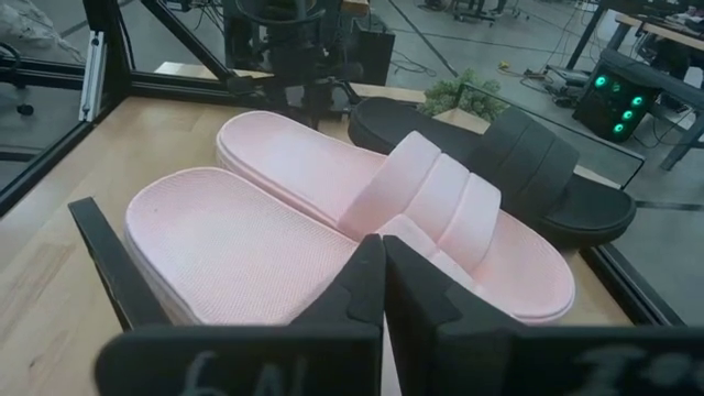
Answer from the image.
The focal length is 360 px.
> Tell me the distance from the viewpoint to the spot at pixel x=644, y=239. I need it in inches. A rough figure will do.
81 inches.
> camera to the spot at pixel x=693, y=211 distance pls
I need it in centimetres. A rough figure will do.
235 centimetres.
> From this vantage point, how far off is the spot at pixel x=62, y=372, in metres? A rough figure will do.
0.29 metres.
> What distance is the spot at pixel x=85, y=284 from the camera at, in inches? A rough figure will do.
14 inches.
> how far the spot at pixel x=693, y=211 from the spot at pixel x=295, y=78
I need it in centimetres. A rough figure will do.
303 centimetres.
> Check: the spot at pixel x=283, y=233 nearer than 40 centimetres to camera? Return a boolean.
True
